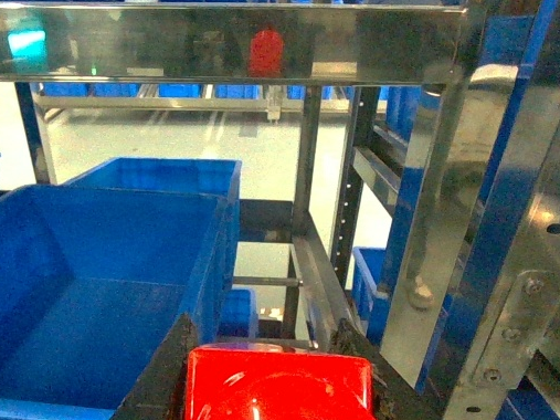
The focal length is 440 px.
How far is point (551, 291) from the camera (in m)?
0.345
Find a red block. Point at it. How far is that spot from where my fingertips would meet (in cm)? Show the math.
Where the fingertips would meet: pixel (260, 330), depth ≈ 10.1 cm
Red block: pixel (277, 415), depth ≈ 6.4 cm
Forward = object depth − fingertip depth = 6.4 − 10.1 = -3.7 cm
Right of the fingertips ≈ -0.1 cm
Down from the fingertips ≈ 0.4 cm
Straight-line distance = √(forward² + right² + down²) = √((-3.7)² + (-0.1)² + 0.4²) = 3.7 cm
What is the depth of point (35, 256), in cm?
71.2
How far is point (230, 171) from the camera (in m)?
1.103
